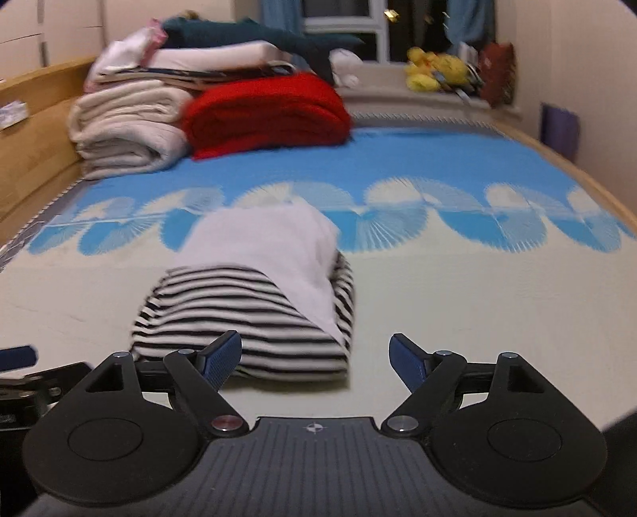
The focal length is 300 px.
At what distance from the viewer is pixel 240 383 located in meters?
0.30

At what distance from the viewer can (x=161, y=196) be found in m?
0.74

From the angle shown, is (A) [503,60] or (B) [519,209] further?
(A) [503,60]

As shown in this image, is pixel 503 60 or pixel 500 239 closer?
pixel 500 239

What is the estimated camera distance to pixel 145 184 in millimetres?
851

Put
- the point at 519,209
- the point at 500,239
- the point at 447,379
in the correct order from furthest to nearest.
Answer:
1. the point at 519,209
2. the point at 500,239
3. the point at 447,379

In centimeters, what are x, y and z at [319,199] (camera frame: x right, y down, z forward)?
(0.8, -15.4, 65.4)

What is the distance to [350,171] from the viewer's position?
2.542ft

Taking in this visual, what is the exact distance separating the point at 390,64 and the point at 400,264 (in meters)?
2.06

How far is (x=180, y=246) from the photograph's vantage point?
1.759 ft

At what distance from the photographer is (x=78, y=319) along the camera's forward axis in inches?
15.20

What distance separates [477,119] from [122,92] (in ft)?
5.38

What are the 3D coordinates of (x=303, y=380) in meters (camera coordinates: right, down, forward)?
(-0.013, 0.121, 0.304)

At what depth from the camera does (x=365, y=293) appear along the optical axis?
405mm

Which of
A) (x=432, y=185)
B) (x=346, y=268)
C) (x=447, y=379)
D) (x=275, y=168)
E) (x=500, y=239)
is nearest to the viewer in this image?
(x=447, y=379)

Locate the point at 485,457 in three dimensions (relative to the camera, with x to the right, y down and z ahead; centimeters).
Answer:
(3.3, 3.7, 4.2)

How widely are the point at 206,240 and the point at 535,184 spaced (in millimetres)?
874

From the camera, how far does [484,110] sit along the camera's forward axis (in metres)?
1.20

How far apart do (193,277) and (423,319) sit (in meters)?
0.29

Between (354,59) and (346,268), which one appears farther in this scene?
(354,59)

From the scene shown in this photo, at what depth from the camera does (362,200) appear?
0.63m

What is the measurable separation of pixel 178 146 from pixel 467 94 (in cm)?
141.0

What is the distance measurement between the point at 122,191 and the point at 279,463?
3.467ft
